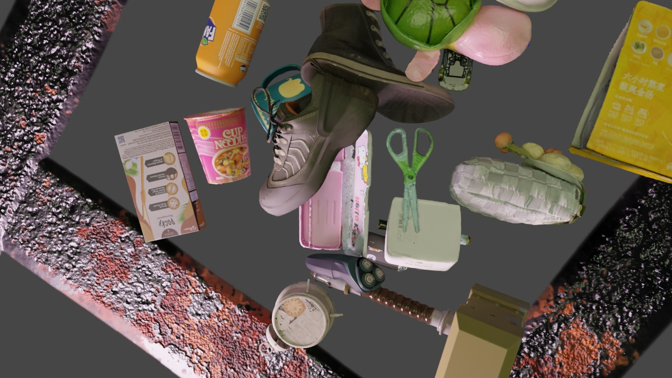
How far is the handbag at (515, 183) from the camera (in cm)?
69.3
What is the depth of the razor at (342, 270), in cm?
72.1
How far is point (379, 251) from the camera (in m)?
0.74
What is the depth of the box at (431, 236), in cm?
73.7
